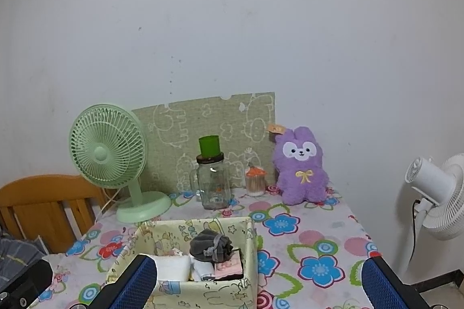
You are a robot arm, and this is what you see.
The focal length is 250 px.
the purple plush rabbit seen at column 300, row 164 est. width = 0.127 m
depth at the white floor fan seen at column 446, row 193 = 0.588 m
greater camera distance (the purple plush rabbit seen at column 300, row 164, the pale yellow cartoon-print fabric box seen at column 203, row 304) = The purple plush rabbit
